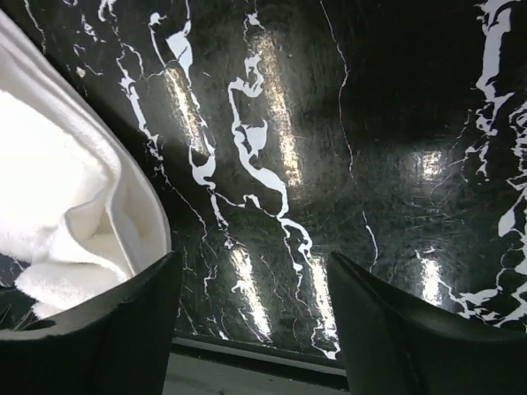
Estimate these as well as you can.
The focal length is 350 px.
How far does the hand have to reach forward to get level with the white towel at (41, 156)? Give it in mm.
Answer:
117 mm
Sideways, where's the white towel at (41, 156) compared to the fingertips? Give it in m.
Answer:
left 0.159 m
